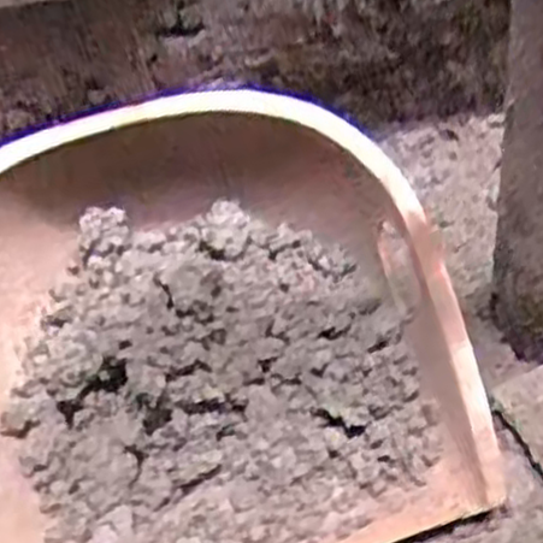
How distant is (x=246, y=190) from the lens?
0.84 meters

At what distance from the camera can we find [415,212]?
0.75m

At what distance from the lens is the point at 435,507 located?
639 mm

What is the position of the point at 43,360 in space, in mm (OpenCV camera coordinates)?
(-196, 79, 794)

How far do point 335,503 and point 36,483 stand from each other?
0.770ft

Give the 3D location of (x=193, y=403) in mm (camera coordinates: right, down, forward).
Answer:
(-60, 102, 689)

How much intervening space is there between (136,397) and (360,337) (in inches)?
7.38

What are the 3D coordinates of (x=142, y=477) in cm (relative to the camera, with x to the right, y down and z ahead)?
(-9.8, 15.8, 68.3)

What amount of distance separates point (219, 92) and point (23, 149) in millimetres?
175

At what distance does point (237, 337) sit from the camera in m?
0.71

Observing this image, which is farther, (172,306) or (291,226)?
(291,226)

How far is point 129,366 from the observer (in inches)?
27.45

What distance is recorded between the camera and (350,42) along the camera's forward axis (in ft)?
2.77

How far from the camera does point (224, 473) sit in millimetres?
676

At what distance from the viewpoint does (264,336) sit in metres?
0.72

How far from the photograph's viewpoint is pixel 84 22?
78.2 centimetres

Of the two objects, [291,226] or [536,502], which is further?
[291,226]

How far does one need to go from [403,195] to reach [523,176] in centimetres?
12.4

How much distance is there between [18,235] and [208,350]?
0.24 meters

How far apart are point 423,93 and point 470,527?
0.45 m

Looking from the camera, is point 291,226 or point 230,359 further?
point 291,226
